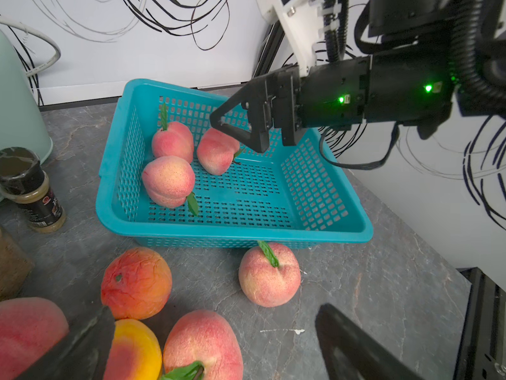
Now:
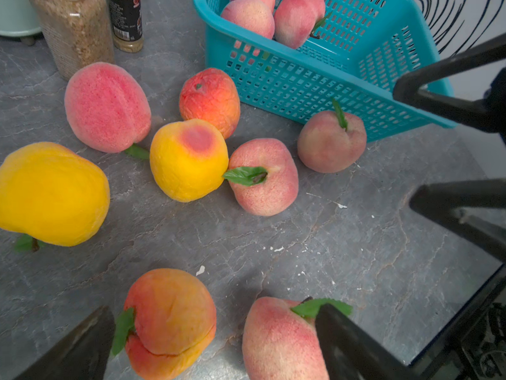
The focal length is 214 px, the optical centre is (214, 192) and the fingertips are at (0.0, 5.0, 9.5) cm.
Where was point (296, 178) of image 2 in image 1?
[236, 362]
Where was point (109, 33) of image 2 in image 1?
[13, 248]
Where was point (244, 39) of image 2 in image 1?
[158, 236]
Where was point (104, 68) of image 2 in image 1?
out of view
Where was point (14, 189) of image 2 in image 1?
out of view
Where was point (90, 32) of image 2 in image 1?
out of view
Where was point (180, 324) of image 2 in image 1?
out of view
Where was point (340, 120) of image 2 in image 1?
[270, 259]
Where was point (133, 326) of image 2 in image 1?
out of view
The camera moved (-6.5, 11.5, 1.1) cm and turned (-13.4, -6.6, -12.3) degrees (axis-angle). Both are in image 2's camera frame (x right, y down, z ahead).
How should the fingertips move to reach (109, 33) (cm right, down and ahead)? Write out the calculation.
Match in image 1: (13, 248)
Lens distortion: small, but non-square pixels can throw off triangulation
Depth by eye ~ 22.2 cm
Right of the camera ~ -10.9 cm
Down from the camera ~ -15.5 cm
From the fingertips = (right, down, depth) - fingertips = (-10.9, -15.5, 22.2) - (0.0, 5.0, 9.5) = (-10.9, -20.5, 12.7) cm
Would the fingertips close on that exact spot? no
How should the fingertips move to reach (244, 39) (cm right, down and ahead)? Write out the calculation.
Match in image 1: (158, 236)
Lens distortion: small, but non-square pixels can throw off triangulation
Depth by eye ~ 20.1 cm
Right of the camera ~ 2.9 cm
Down from the camera ~ -13.5 cm
From the fingertips = (right, down, depth) - fingertips = (2.9, -13.5, 20.1) - (0.0, 5.0, 9.5) = (2.9, -18.5, 10.6) cm
Would the fingertips close on that exact spot? no
